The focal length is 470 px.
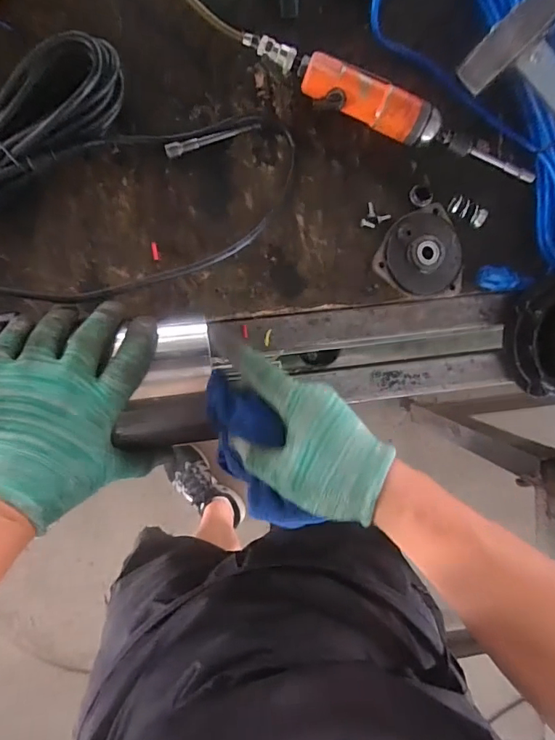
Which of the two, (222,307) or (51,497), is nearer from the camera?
(51,497)

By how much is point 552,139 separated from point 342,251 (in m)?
0.239

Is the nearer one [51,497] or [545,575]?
[545,575]

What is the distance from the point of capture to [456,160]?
0.491 m

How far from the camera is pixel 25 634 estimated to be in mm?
1321

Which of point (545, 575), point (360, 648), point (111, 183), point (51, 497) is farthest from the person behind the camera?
point (111, 183)

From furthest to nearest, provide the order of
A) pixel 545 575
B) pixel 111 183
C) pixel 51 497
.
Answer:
pixel 111 183 > pixel 51 497 > pixel 545 575

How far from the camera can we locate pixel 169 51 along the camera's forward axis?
0.478 metres

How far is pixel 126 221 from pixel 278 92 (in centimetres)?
20.3

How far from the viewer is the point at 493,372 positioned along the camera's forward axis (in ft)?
1.739

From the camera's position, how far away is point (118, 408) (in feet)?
1.143

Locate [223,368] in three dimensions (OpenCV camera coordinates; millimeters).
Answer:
(-43, -1, 374)

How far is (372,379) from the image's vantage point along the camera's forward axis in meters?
0.509

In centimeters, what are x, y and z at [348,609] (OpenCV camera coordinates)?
(6.5, 21.9, 43.2)

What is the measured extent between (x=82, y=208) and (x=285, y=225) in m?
0.203

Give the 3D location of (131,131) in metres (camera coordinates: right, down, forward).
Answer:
(-0.145, -0.235, 0.466)

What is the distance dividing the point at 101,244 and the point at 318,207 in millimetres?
225

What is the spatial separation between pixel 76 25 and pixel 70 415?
0.403m

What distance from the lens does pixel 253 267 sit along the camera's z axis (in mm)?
489

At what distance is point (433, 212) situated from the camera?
50.5cm

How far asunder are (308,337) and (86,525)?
1080mm

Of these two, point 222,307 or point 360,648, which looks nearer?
point 360,648

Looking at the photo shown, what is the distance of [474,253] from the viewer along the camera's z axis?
1.654ft
